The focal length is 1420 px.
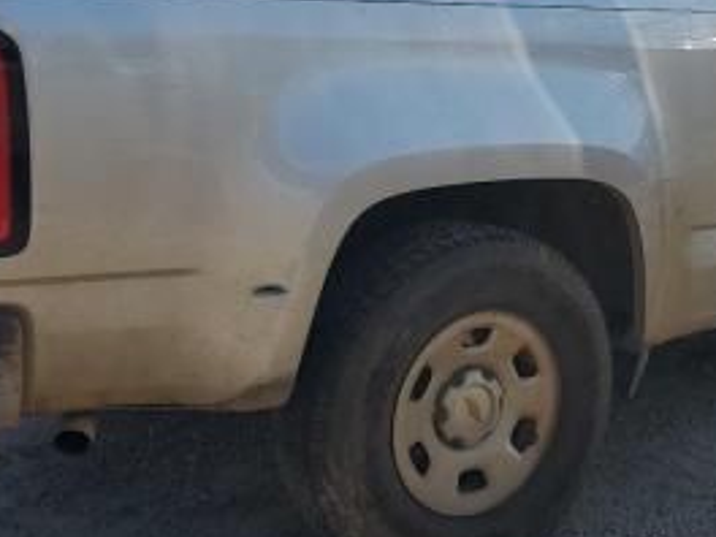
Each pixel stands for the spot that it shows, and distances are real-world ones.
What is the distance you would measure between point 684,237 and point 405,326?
87cm

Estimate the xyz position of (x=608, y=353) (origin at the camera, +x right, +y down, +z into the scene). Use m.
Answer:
(0.61, 0.21, 3.43)

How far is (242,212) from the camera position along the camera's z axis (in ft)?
9.19

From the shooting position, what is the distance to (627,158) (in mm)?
3295

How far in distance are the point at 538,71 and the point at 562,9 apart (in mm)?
157

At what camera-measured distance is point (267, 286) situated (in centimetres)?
288

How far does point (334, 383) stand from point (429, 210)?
1.56 ft

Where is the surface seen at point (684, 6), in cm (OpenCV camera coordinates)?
(79, -63, 335)

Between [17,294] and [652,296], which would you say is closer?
[17,294]

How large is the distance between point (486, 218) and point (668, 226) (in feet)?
1.51

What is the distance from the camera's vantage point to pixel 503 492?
11.0 ft

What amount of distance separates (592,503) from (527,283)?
86 centimetres

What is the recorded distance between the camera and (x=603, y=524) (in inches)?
144

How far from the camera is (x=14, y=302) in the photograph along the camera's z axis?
273cm

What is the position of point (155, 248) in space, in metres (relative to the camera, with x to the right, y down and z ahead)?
(-0.38, -0.04, 2.76)

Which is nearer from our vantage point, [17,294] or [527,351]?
[17,294]

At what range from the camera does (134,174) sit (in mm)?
2694

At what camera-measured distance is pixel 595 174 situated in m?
3.25

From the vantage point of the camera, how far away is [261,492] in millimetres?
3912

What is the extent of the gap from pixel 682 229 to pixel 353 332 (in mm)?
967
